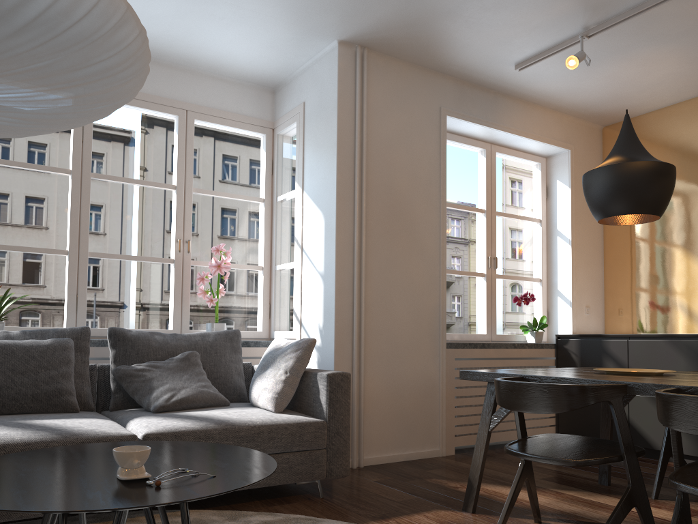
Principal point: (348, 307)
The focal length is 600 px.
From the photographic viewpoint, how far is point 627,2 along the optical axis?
349cm

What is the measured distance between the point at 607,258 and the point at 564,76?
176 centimetres

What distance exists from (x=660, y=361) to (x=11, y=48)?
4.25 m

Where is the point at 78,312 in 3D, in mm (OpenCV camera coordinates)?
(-1760, 35, 3924)

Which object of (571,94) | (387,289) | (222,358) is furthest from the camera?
(571,94)

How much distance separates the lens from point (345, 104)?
399 centimetres

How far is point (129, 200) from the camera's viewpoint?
5425 centimetres

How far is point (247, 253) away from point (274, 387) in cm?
5142

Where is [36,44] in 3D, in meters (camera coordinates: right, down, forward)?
(-0.72, -0.60, 1.38)

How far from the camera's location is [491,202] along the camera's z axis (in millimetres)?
5034

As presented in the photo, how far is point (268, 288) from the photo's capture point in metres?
4.67

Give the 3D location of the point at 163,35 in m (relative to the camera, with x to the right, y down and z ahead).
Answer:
(-1.20, -1.77, 3.92)

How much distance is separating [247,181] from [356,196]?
51.9 m

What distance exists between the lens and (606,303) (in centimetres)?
541

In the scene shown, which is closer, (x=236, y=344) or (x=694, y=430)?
(x=694, y=430)

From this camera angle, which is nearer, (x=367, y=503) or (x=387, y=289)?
(x=367, y=503)

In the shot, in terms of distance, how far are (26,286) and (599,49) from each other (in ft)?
184

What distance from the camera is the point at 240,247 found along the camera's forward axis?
53624 millimetres

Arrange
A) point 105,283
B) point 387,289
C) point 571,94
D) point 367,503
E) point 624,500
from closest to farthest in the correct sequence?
1. point 624,500
2. point 367,503
3. point 387,289
4. point 571,94
5. point 105,283

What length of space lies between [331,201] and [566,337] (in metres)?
2.33

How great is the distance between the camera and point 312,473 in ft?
10.1

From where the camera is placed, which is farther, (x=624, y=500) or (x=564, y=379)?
(x=564, y=379)

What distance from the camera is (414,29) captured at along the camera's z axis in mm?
3817
